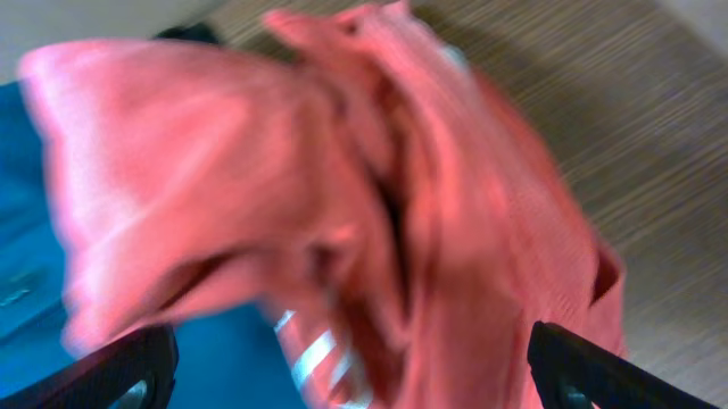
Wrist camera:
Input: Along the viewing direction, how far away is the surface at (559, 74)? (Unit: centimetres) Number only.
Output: 20.7
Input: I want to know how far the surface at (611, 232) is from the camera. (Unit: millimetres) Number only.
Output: 184
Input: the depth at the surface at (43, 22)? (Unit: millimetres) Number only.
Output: 255
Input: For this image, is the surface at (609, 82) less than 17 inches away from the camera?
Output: Yes.
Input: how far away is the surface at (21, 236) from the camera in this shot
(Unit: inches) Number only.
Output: 5.6
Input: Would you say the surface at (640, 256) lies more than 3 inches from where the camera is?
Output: Yes.
